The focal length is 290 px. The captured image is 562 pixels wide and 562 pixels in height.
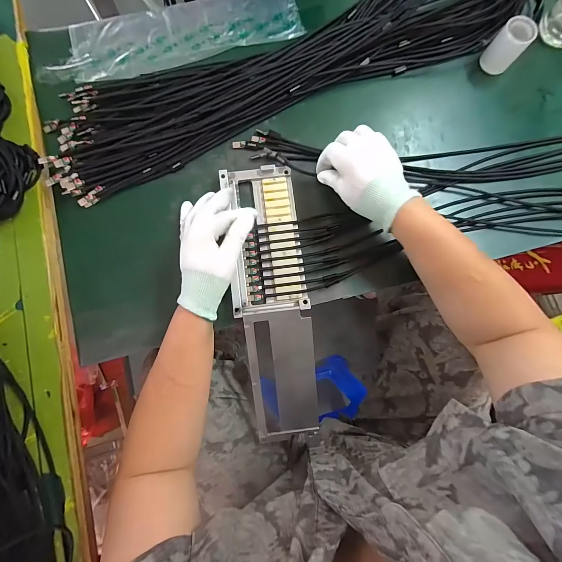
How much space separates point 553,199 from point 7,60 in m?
0.776

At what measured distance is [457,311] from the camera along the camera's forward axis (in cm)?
35.8

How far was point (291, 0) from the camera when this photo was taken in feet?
1.489

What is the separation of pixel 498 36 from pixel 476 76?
46 millimetres

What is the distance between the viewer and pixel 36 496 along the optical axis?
12.99 inches

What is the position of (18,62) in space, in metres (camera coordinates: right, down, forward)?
(-0.373, -0.309, 0.397)

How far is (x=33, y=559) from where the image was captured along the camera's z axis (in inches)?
12.50

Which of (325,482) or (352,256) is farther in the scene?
(352,256)

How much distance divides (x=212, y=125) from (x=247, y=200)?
118 millimetres

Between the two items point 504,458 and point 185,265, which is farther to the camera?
point 185,265

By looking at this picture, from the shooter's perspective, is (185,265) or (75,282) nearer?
(185,265)

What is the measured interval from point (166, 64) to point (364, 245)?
39.6 cm

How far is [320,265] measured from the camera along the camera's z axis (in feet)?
1.292

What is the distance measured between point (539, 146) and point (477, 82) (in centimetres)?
13.4

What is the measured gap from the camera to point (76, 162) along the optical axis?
37.9 cm

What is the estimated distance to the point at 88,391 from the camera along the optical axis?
0.623 m

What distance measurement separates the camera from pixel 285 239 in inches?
15.59

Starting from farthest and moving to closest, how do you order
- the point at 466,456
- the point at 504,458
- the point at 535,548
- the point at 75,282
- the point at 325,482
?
the point at 75,282, the point at 325,482, the point at 466,456, the point at 504,458, the point at 535,548

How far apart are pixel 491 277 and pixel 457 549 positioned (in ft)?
0.854

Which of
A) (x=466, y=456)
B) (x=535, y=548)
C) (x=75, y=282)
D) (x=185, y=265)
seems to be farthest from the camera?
(x=75, y=282)

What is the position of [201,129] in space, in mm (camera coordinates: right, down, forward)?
(-114, -215, 407)

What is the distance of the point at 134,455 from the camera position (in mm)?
307

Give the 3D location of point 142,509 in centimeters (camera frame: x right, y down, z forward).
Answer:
(-14.2, 23.3, 29.0)
